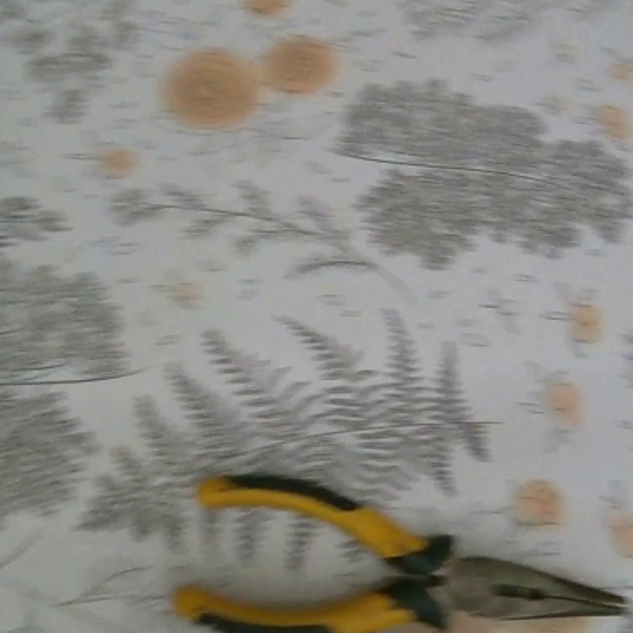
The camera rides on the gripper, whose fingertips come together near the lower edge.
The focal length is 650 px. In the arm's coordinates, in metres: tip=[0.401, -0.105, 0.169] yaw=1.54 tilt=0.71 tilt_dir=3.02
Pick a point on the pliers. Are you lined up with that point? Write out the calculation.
Pliers: pixel (437, 583)
Spot straight below the gripper: (289, 590)
Gap right in the picture ≈ 0.053 m
Gap up in the picture ≈ 0.002 m
Picture right, in the arm's axes = (cos(yaw), sin(yaw)) = (cos(1.54), sin(1.54)) = (0.031, 1.000)
Picture up, in the arm's axes = (-sin(yaw), cos(yaw)) = (-1.000, 0.031)
Move = gap right · picture right + gap up · picture up = 0.053 · (0.031, 1.000) + 0.002 · (-1.000, 0.031) = (0.000, 0.053) m
New position = tip + move = (0.401, -0.105) + (0.000, 0.053) = (0.401, -0.052) m
Length of the move = √(0.000² + 0.053²) = 0.053 m
Lined up (within 0.02 m)? 0.053 ≥ 0.02, so no
